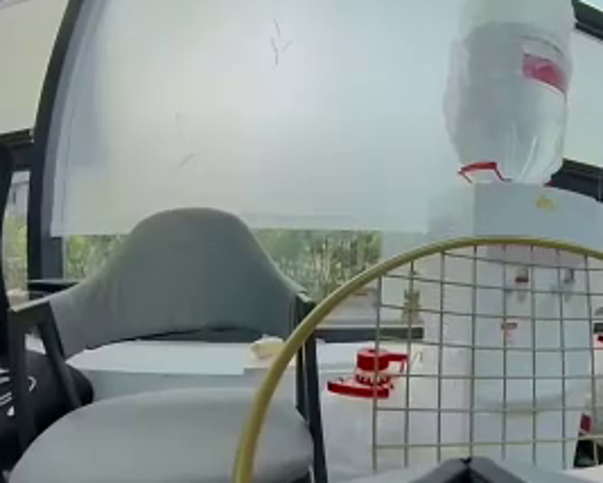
### Compute the depth of the spot at [296, 134] in camera coordinates. A rough figure will do.
approximately 125cm

### I want to know how far the spot at [558, 211] is from the camera. A rough figure will do.
approximately 48cm

### Is the spot at [287, 197] at less than 200cm from the camera?
yes

### How far is the spot at [168, 411] from me, looking through this camera? A rough figure will do.
approximately 57cm

